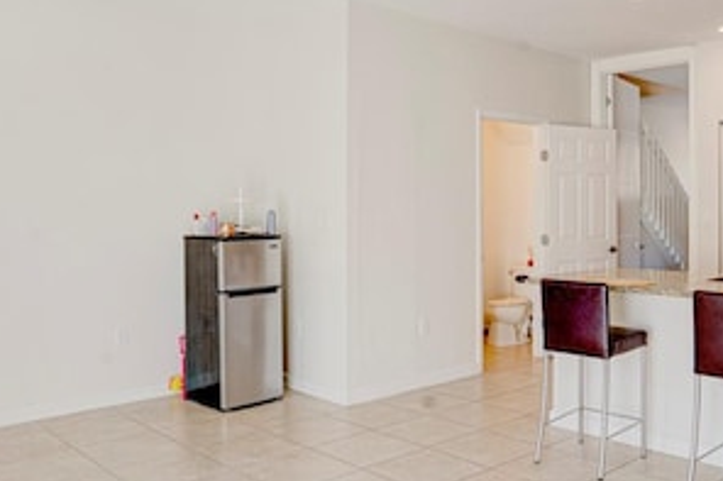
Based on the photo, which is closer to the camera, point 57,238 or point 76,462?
point 76,462

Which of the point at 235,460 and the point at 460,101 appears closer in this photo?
the point at 235,460

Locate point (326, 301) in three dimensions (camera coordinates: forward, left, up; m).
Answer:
(5.38, 0.24, -0.43)

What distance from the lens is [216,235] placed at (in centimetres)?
541

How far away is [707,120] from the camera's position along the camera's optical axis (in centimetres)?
607

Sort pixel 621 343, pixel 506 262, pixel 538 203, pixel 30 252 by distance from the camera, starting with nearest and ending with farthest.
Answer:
pixel 621 343 < pixel 30 252 < pixel 538 203 < pixel 506 262

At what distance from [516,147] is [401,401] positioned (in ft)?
12.2

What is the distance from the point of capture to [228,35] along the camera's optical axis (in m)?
5.89

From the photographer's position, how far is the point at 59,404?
521 centimetres

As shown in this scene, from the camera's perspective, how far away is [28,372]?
5.09 meters

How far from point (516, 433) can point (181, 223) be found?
297cm

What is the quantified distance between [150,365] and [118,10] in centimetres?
261

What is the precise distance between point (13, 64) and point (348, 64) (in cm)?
219

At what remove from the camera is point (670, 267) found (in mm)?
8350

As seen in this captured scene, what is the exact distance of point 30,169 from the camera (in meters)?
5.05

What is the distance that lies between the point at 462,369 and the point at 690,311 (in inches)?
93.4

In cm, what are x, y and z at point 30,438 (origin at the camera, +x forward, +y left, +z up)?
(471, 199, -119)

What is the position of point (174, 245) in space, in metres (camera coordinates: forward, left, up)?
(5.71, 1.40, -0.02)

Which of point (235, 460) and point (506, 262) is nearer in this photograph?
point (235, 460)

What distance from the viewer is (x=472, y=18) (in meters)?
5.44

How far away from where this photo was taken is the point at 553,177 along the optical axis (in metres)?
6.40

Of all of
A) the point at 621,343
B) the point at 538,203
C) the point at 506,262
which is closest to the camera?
the point at 621,343

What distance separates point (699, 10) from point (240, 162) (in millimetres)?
3740
